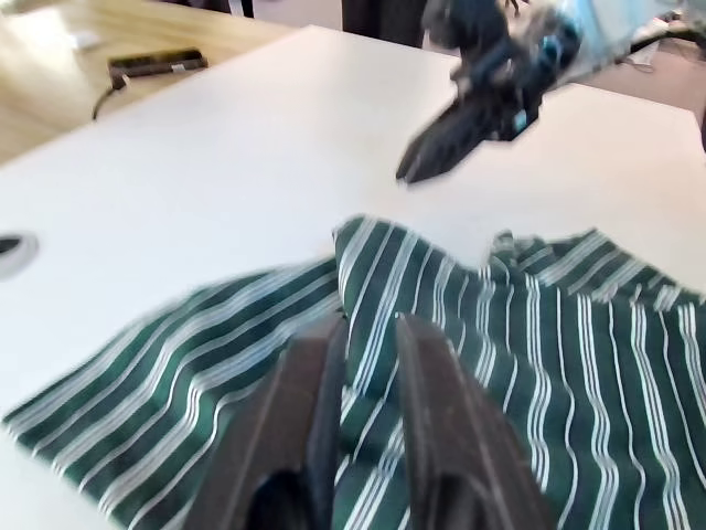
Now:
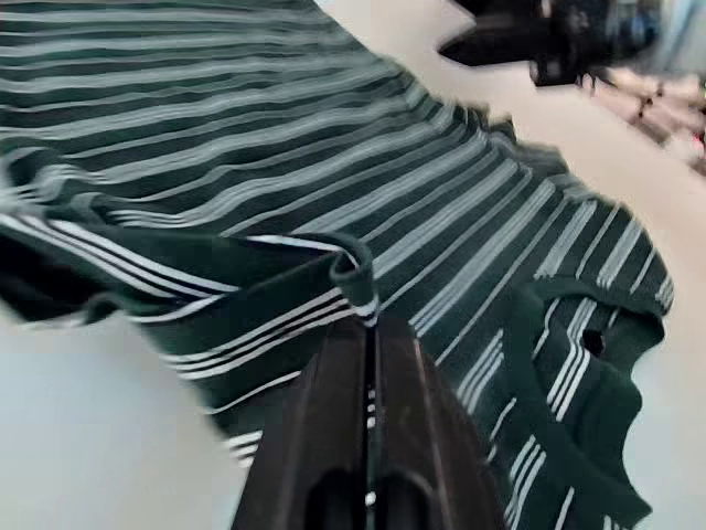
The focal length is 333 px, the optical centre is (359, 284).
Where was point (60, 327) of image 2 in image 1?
out of view
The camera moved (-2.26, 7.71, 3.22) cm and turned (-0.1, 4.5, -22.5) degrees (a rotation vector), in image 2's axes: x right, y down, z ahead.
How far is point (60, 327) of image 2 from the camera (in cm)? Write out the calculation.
In image 1: out of view, so can't triangulate
Estimated depth: about 10.7 cm
